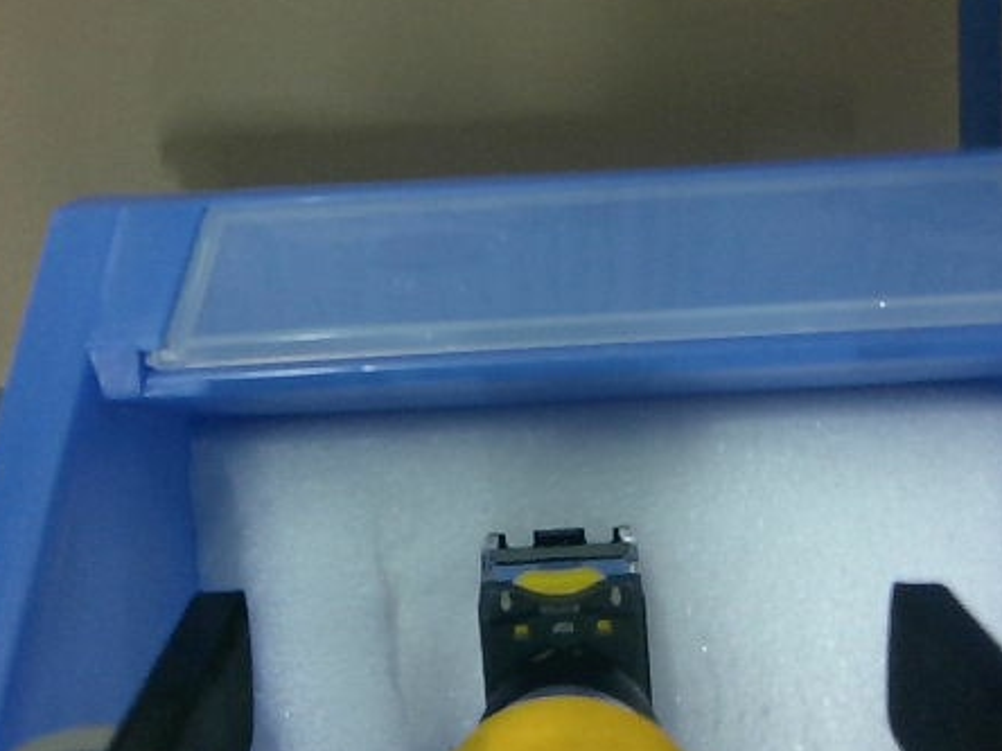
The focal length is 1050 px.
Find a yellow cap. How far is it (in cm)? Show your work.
Pixel: (556, 734)
Endpoints: (468, 737), (671, 737)
Span in pixels = 671 − 468 = 203 px
Real span ≈ 2.7 cm
Depth = focal length × real span ÷ span in pixels = 1050 × 2.7 ÷ 203 = 14.0 cm
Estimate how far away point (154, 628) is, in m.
0.19
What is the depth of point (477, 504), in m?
0.21
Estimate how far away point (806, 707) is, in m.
0.21
